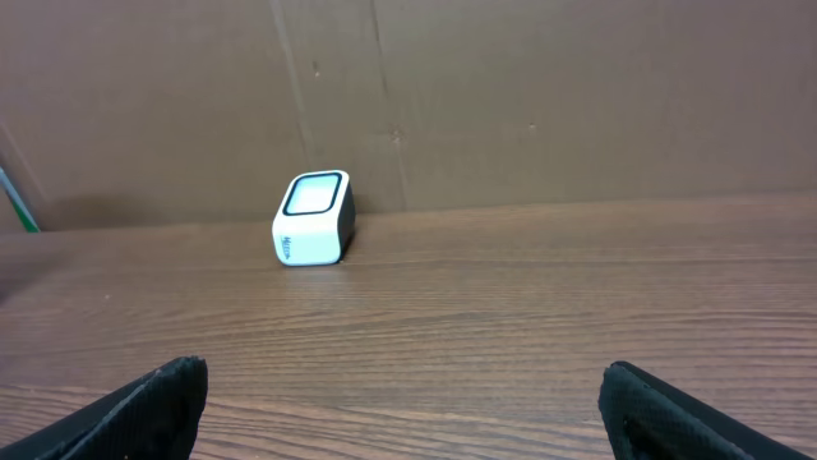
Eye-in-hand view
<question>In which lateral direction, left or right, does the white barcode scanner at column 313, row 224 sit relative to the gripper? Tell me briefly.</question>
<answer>Left, no doubt.</answer>
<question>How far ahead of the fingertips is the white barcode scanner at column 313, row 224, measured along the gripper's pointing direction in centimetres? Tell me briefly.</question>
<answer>Around 39.8 centimetres to go.</answer>
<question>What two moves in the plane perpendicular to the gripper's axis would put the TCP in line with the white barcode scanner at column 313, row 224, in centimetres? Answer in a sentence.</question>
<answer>It's 11.6 centimetres to the left and 13.8 centimetres down in the gripper's frame.</answer>
